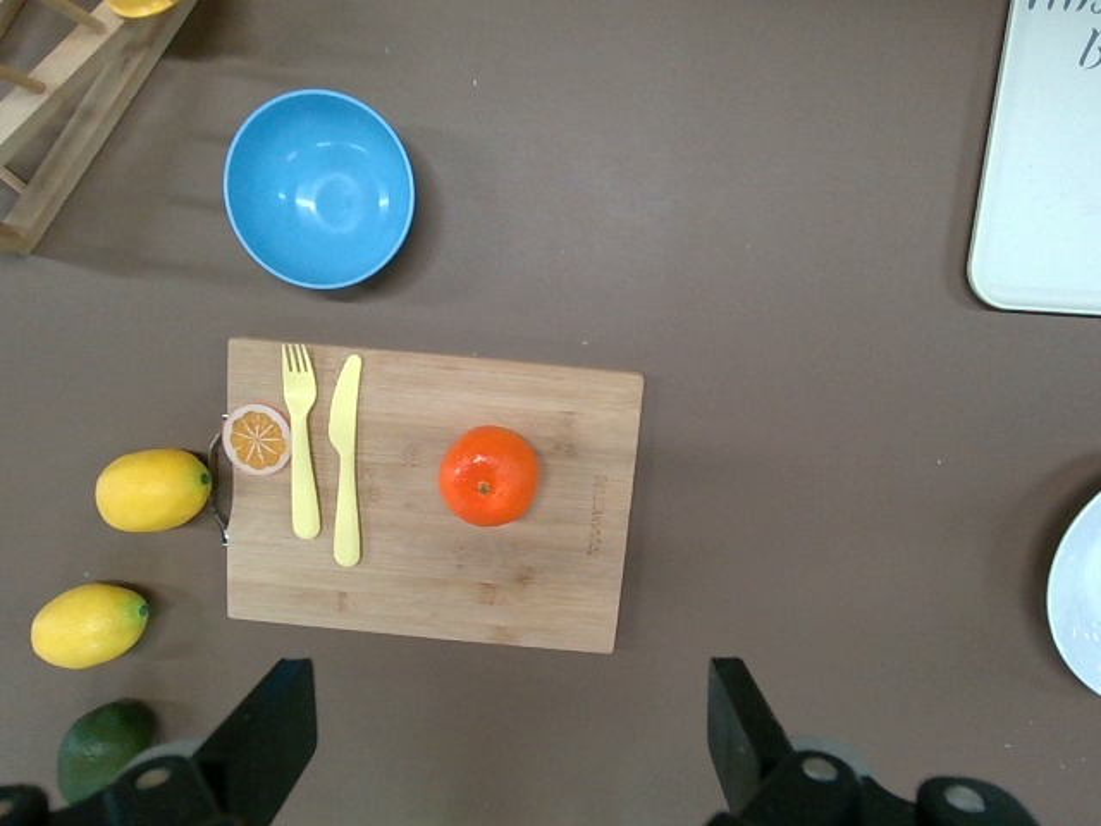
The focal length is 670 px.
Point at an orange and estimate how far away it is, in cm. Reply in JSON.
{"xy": [491, 468], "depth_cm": 47.7}
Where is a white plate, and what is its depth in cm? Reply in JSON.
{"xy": [1076, 568], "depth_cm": 54.0}
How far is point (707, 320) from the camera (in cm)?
52.8
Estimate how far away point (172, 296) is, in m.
0.53
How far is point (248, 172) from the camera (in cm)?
47.2
